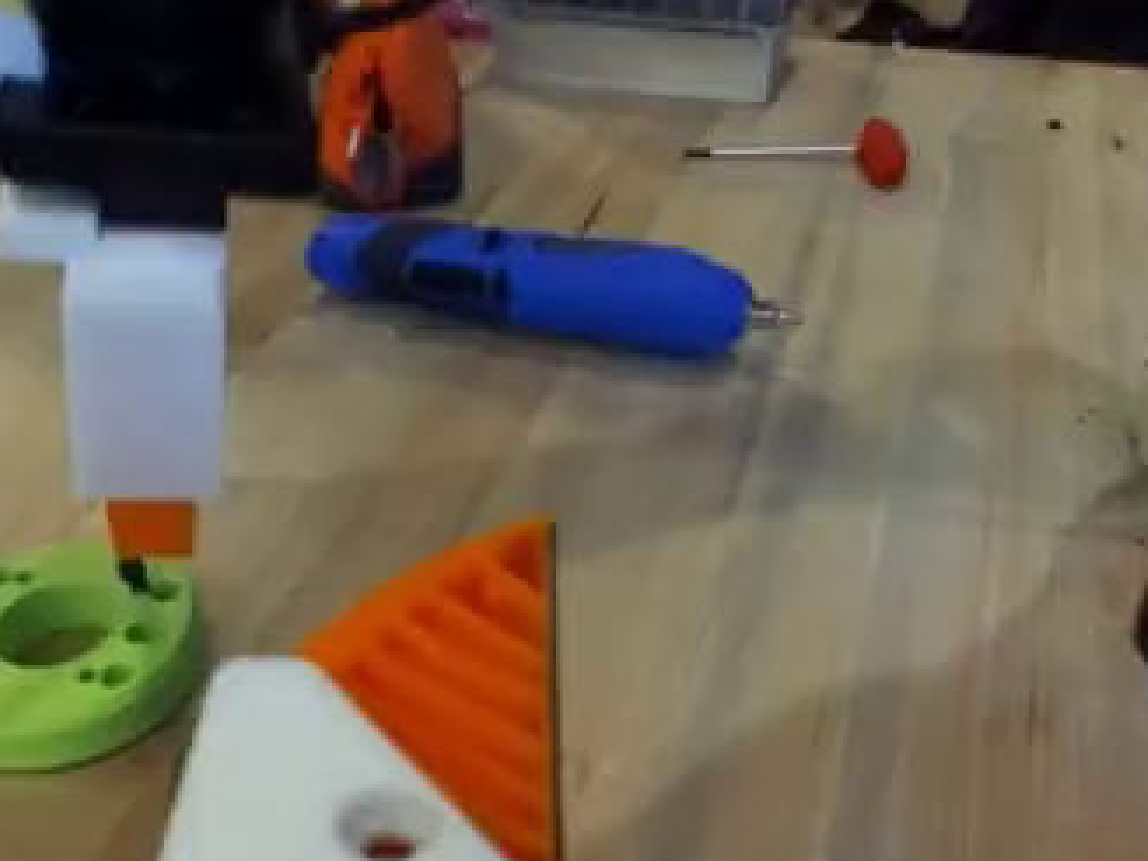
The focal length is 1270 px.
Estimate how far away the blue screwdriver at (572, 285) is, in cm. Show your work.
Physical size ≈ 22.4 cm
Opposite edges: (314, 242), (797, 323)
Size in the image = √((797 - 314)² + (323 - 242)²) = 490 px
Distance from the camera = focal length · physical size / size in the image = 1270 · 22.4 / 490 = 58.1 cm
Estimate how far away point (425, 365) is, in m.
0.560
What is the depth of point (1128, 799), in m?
0.364
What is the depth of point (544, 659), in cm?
16.3
